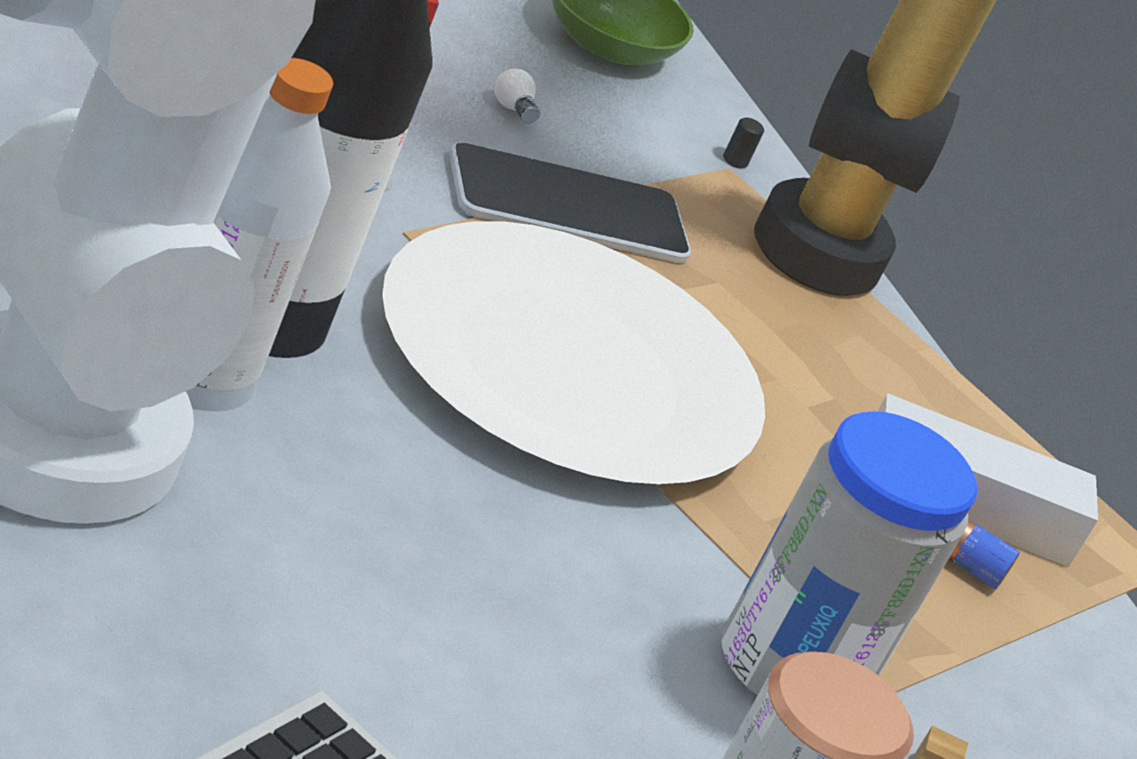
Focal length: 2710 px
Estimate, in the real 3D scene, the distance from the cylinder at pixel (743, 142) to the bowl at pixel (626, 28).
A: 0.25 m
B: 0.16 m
B
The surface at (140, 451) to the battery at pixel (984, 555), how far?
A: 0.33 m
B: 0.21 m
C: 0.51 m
C
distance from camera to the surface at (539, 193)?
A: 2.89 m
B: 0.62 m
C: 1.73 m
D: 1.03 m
C
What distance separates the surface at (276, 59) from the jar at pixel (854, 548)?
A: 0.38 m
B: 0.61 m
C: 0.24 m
A
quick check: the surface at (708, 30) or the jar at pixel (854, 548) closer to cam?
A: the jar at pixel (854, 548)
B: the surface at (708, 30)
A
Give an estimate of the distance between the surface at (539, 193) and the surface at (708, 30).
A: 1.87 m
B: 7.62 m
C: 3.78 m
A
